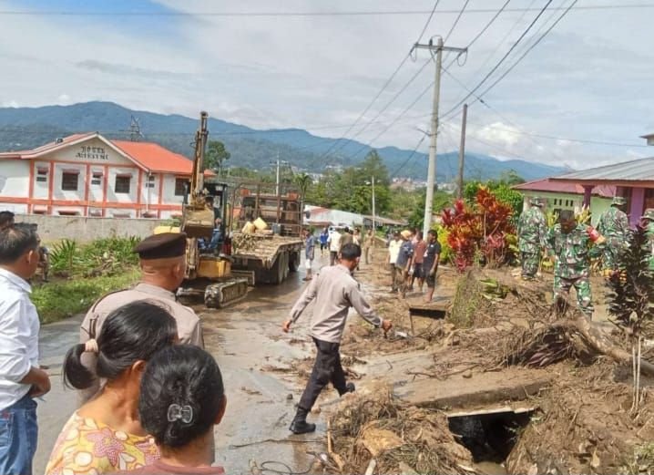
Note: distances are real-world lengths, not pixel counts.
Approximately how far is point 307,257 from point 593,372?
15.7 meters

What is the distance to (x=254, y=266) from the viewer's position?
16484mm

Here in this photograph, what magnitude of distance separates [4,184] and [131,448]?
1559 inches

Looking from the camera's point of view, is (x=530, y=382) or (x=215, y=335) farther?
(x=215, y=335)

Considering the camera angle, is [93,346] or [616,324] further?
[616,324]

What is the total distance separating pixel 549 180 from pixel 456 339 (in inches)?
411

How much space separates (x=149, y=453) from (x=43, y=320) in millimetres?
10107

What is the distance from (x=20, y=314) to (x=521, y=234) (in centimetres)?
950

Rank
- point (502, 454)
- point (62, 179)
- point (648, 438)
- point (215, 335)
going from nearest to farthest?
point (648, 438) < point (502, 454) < point (215, 335) < point (62, 179)

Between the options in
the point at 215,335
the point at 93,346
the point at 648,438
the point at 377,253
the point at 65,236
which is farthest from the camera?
the point at 377,253

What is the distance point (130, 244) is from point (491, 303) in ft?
51.6

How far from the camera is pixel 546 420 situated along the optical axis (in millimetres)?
5719

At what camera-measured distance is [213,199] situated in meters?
14.7

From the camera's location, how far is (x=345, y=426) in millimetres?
5648

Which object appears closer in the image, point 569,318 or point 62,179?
point 569,318

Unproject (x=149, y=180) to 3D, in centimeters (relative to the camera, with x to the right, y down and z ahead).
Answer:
(-1108, -353, 4012)

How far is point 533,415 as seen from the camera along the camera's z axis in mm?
6000

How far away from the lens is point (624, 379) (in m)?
5.66

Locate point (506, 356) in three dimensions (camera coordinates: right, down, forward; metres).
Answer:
(1.88, 1.24, 6.70)

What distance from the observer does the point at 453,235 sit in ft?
49.7

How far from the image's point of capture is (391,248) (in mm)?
16969

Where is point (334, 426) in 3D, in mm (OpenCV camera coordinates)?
(69, 1677, 5707)

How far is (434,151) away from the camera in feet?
65.8
